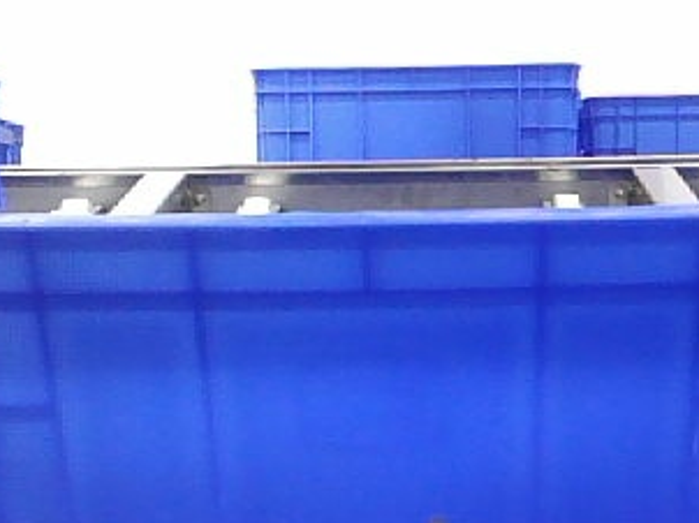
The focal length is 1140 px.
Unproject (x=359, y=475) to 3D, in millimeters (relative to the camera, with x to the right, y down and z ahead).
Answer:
(4, 92, 488)

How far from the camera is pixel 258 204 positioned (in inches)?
44.91

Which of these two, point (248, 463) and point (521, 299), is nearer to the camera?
point (521, 299)

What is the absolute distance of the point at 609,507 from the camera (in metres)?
0.48

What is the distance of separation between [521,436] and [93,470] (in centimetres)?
18.5

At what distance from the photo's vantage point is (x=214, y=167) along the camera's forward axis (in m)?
1.20

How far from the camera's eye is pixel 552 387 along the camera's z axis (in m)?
0.47

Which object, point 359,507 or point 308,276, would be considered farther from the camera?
point 359,507

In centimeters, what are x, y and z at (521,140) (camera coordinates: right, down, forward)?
(23.2, -16.3, 153.3)

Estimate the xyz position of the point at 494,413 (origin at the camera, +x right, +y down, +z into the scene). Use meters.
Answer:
(0.061, 0.064, 0.473)

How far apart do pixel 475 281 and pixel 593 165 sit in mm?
727

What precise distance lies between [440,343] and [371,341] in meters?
0.03

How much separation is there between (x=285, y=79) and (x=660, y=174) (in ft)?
1.98

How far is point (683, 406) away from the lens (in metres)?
0.47

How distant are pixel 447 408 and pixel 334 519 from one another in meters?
0.07

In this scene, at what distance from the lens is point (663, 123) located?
73.76 inches

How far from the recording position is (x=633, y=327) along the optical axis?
0.46 metres

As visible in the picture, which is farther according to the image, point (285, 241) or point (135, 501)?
point (135, 501)

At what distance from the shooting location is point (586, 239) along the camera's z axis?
1.470 feet

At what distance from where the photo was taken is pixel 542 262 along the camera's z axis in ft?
1.48

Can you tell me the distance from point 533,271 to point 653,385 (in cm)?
7.2
